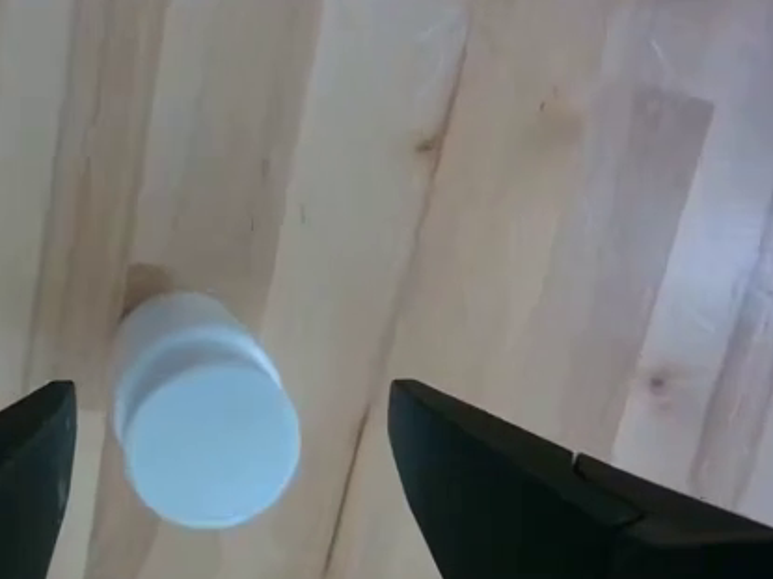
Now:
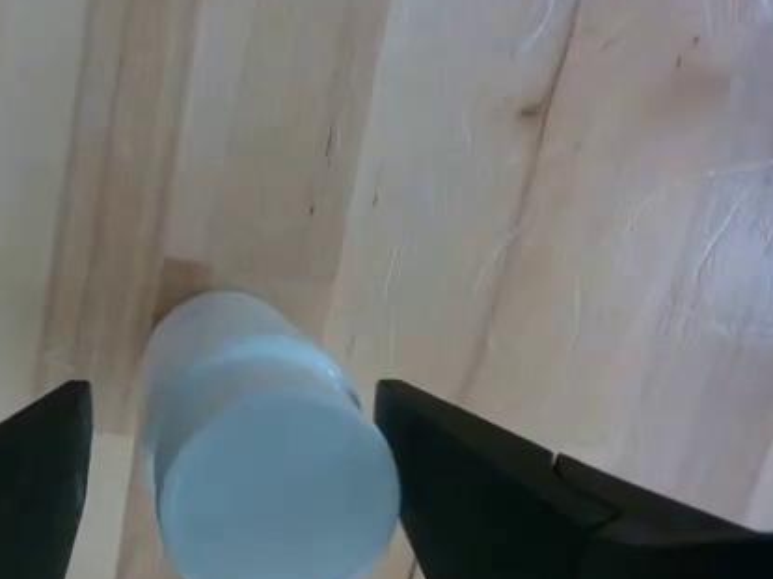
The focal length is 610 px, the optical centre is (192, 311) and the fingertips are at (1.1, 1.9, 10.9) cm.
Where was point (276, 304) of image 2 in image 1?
[223, 301]
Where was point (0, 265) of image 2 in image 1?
out of view
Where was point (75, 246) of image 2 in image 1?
[58, 254]
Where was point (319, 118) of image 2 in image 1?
[257, 144]
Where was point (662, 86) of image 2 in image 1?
[531, 126]
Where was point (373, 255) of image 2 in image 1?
[302, 262]
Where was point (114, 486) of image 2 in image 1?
[90, 454]
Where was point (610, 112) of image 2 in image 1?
[490, 147]
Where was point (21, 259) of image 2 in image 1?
[13, 264]
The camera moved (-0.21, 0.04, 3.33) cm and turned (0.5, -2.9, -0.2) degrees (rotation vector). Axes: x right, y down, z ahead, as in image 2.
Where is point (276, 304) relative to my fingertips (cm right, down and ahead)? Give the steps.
Same point in image 1: (223, 301)
Lens distortion: small
Without the rotation = (223, 301) rotated by (-0.5, 2.9, 0.2) degrees = (254, 306)
Shift in x = 254 - 276 = -22 px
Pixels from centre = 254 - 192 = 62 px
Depth = (focal length * move right - pixels from centre * move ahead) / shift = (610 * (-0.21) - 62 * 3.33) / (-22) = (-128.1 - 206.46) / (-22) = -334.56 / (-22) = 15.2 cm
Right of the camera = (x - centre x) * depth / focal length = (276 - 192) * 15.2 / 610 = 2.1 cm
Down from the camera = (y - centre y) * depth / focal length = (304 - 311) * 15.2 / 610 = -0.2 cm
Offset = (right, down, depth) - fingertips = (2.1, -0.2, 15.2) - (1.1, 1.9, 10.9) = (1.0, -2.1, 4.3) cm
Between the fingers? no
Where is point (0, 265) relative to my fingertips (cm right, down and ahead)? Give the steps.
Same point in image 1: out of view, so can't triangulate
Estimated depth ≈ 15.1 cm
Right of the camera = (x - centre x) * depth / focal length = (0 - 192) * 15.1 / 610 = -4.8 cm
Down from the camera = (y - centre y) * depth / focal length = (265 - 311) * 15.1 / 610 = -1.1 cm
Offset = (right, down, depth) - fingertips = (-4.8, -1.1, 15.1) - (1.1, 1.9, 10.9) = (-5.9, -3.0, 4.2) cm
Between the fingers? no
